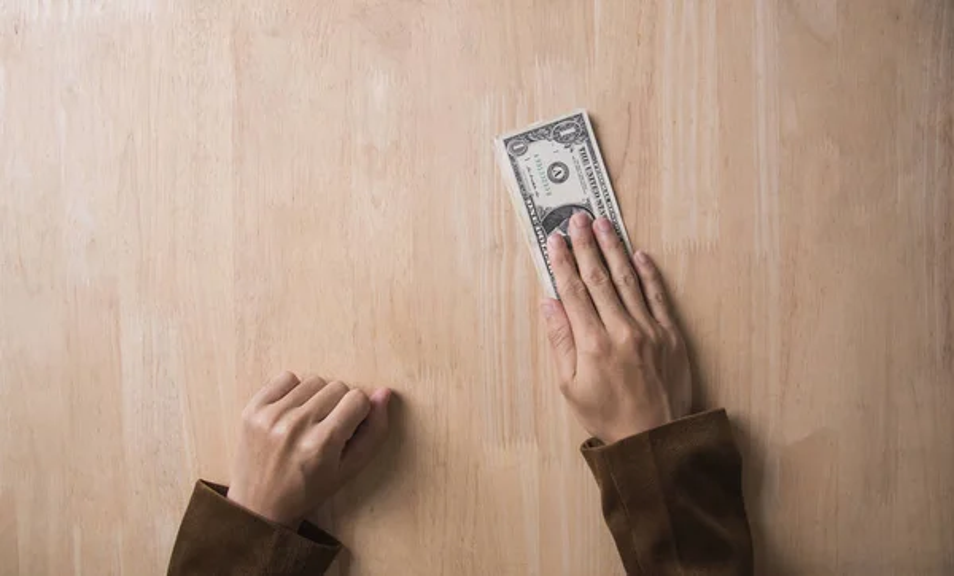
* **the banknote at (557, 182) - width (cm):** 7
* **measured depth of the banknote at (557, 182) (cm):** 57
